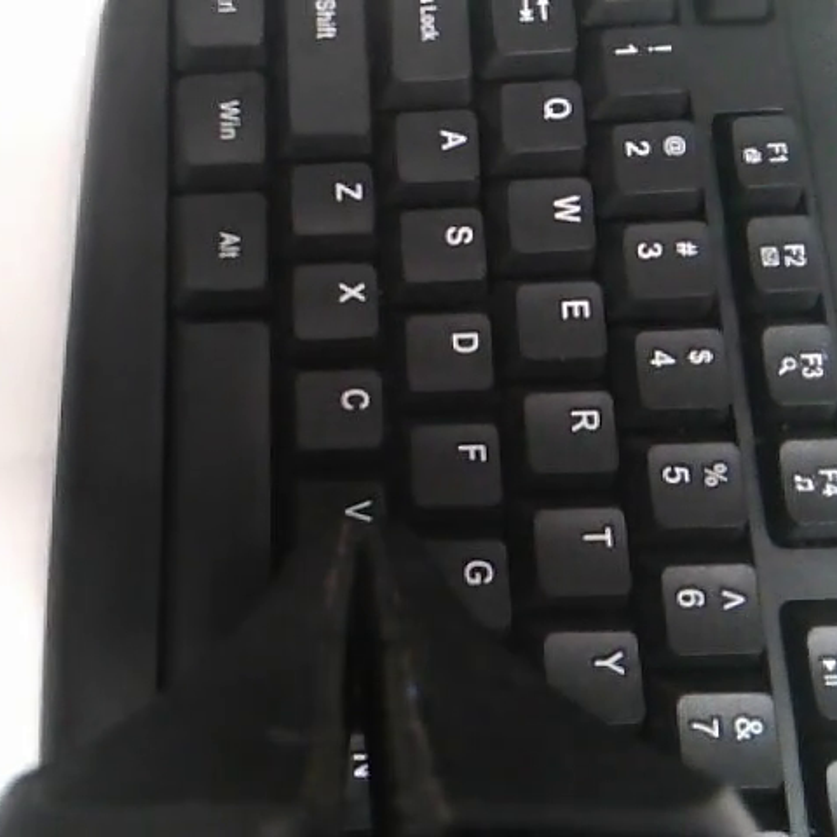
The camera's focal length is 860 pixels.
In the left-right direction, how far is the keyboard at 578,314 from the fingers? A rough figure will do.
right: 4 cm
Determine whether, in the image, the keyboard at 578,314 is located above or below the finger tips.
above
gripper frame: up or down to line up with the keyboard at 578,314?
up
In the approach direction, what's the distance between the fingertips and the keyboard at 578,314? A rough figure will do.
4 cm
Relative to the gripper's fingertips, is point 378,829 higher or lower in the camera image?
lower
